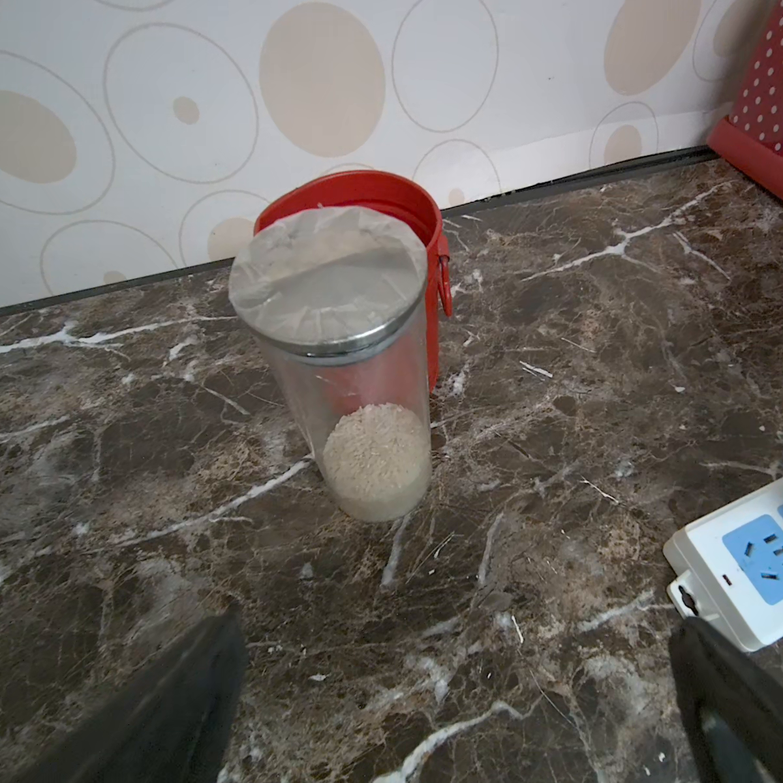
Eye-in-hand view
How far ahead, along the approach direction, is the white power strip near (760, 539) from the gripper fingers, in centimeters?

10.9 cm

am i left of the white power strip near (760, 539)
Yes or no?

yes

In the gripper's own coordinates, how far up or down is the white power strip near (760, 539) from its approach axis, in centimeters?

8.0 cm down

